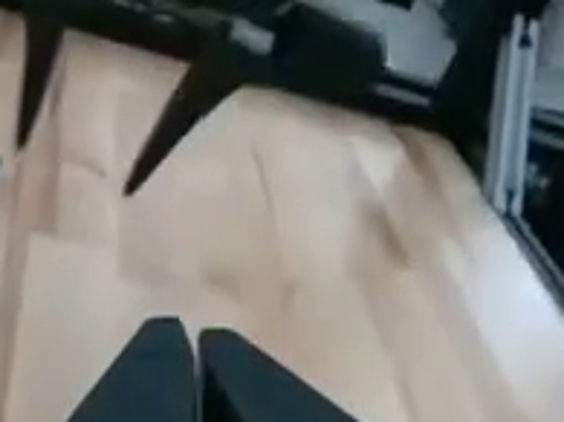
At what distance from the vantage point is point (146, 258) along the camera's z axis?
0.456m

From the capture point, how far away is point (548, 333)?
55.3cm

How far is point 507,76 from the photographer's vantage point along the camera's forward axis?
0.721 metres

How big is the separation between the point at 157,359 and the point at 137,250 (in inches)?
14.55

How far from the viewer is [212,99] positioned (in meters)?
0.373

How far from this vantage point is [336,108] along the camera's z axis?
73.1cm

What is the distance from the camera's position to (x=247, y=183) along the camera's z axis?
0.566 metres

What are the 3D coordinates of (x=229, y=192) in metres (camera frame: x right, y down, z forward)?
(-0.033, -0.011, 0.551)

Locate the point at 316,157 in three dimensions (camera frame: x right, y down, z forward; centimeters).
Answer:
(2.0, -3.6, 63.8)

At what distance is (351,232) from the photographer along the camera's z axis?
1.848 feet

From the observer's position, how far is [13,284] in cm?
39.6

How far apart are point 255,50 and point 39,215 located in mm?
154

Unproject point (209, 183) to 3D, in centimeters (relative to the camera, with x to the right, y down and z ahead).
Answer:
(-4.4, -1.6, 54.8)

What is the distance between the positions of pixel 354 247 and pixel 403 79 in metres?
0.252

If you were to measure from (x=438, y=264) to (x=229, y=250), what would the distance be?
143mm

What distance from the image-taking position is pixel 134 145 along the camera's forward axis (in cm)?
55.0
